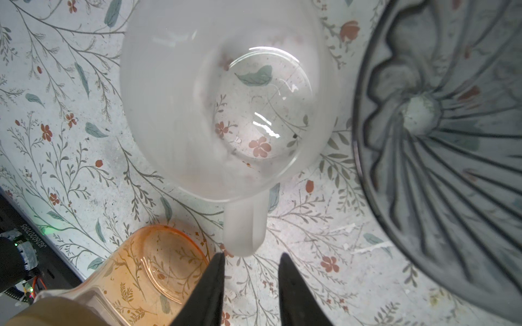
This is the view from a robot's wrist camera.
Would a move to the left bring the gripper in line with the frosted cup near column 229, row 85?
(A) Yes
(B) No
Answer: (A) Yes
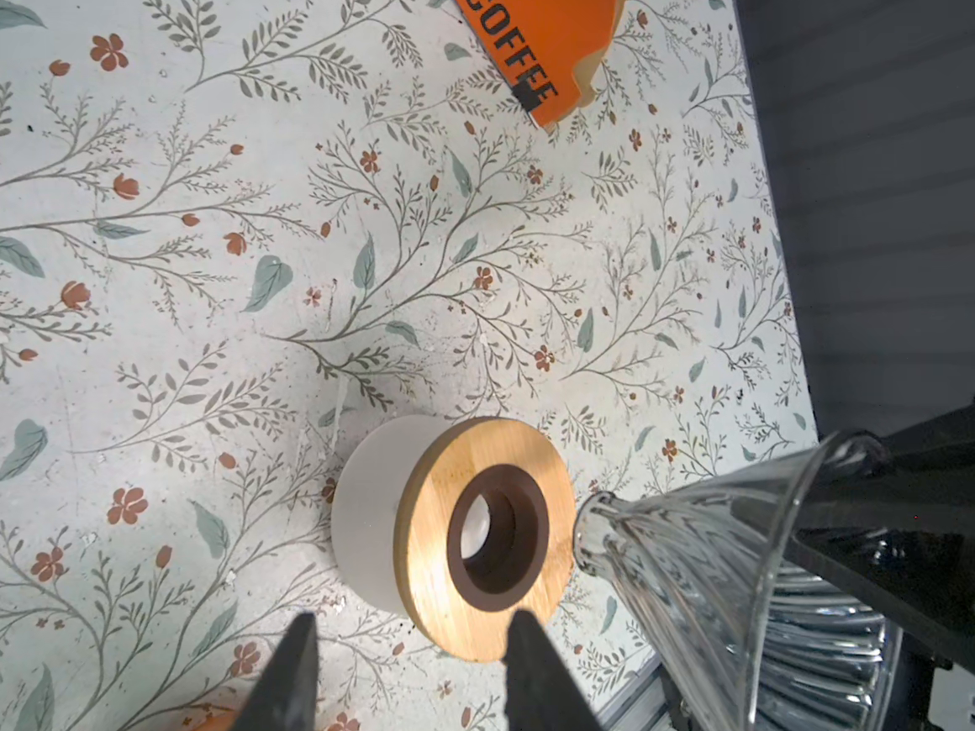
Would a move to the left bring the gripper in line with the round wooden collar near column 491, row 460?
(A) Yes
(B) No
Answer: (B) No
